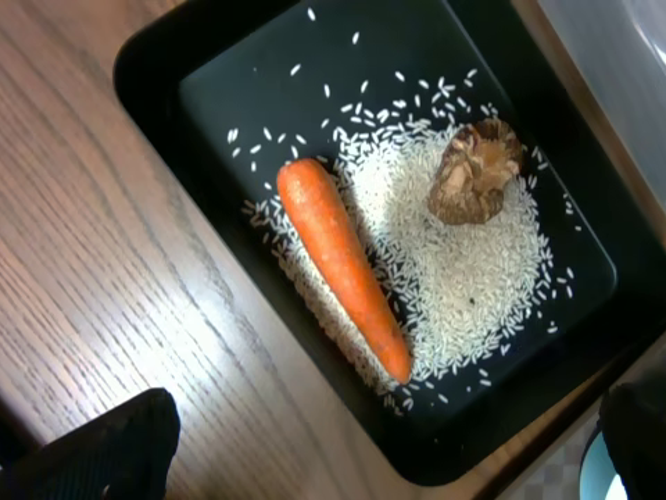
Q: Where is the black tray seen at 204,82 vertically relative to where my hand is pointing, in the wrist camera image?
A: up 4.7 cm
Q: tool tip to the carrot seen at 310,195, distance please
A: 15.0 cm
Q: How far forward is the black tray seen at 204,82, measured from the fingertips along where the gripper points?
A: 19.0 cm
Q: Is the black tray seen at 204,82 right of the gripper or left of it?
A: left
